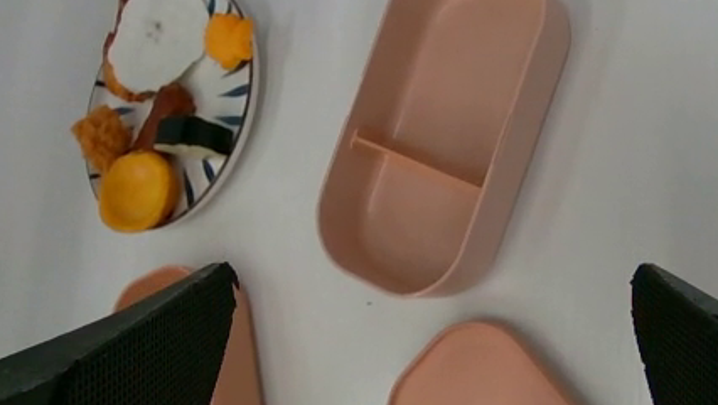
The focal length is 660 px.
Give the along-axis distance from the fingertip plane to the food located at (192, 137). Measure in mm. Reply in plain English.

Around 230 mm forward.

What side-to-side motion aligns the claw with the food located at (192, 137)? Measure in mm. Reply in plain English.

About 166 mm left, I think.

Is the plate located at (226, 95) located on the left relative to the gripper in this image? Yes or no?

Yes

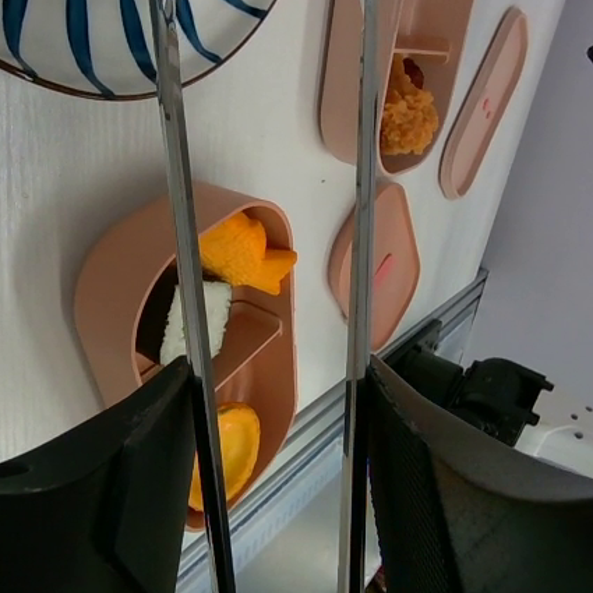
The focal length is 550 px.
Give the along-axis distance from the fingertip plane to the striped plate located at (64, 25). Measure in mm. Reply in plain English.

Around 93 mm forward.

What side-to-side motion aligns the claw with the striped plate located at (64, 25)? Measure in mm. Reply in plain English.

About 67 mm left, I think.

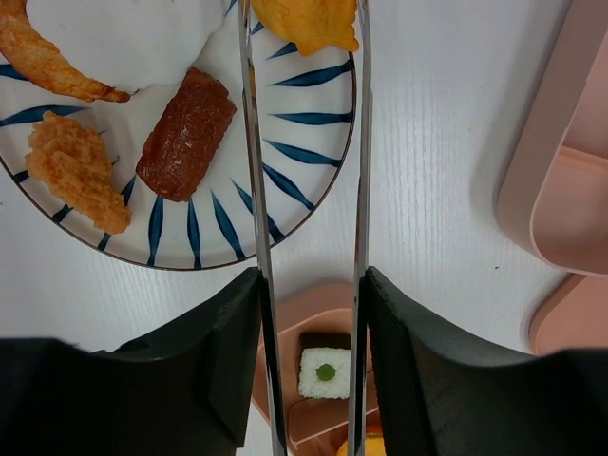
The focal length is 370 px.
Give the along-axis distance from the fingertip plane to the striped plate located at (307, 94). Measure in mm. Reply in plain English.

Around 118 mm forward.

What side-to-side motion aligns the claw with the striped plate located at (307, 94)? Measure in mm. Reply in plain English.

About 3 mm left, I think.

